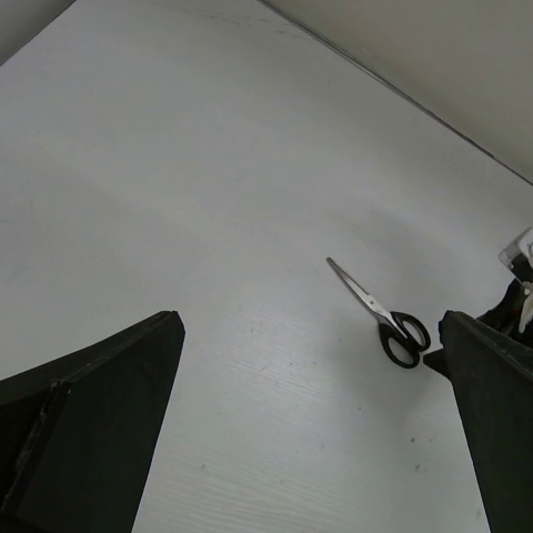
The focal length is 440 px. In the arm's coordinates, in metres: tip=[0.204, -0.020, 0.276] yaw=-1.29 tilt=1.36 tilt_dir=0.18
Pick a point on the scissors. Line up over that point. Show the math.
Scissors: pixel (400, 328)
Going straight down, the gripper lands at: (187, 416)
Gap right in the picture ≈ 0.224 m
Gap up in the picture ≈ 0.109 m
Picture right, in the arm's axes = (cos(yaw), sin(yaw)) = (cos(-1.29), sin(-1.29)) = (0.277, -0.961)
Picture up, in the arm's axes = (-sin(yaw), cos(yaw)) = (0.961, 0.277)
Move = gap right × picture right + gap up × picture up = 0.224 × (0.277, -0.961) + 0.109 × (0.961, 0.277) = (0.167, -0.185) m
New position = tip + move = (0.204, -0.020) + (0.167, -0.185) = (0.371, -0.205) m
Distance to move = √(0.167² + (-0.185)²) = 0.249 m
Already lined up (within 0.02 m)? 0.249 ≥ 0.02, so no
